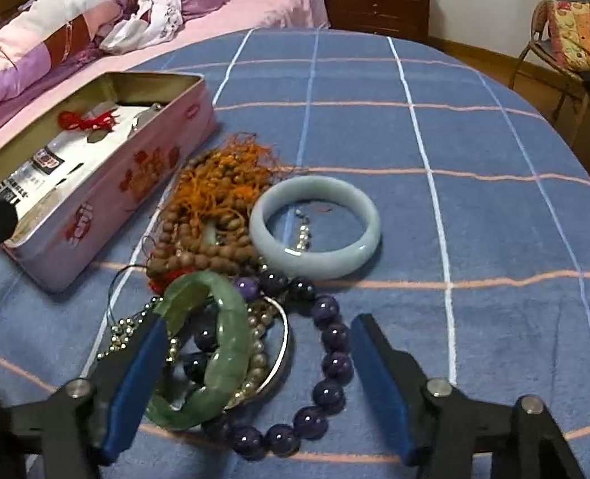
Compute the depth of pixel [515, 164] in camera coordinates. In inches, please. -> 8.8 inches
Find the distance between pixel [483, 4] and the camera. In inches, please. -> 56.0 inches
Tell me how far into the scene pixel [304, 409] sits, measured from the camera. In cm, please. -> 13.4 centimeters
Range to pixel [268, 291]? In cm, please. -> 16.3 centimeters
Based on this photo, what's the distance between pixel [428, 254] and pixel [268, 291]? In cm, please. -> 9.4 centimeters
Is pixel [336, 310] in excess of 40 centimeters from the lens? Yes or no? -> no
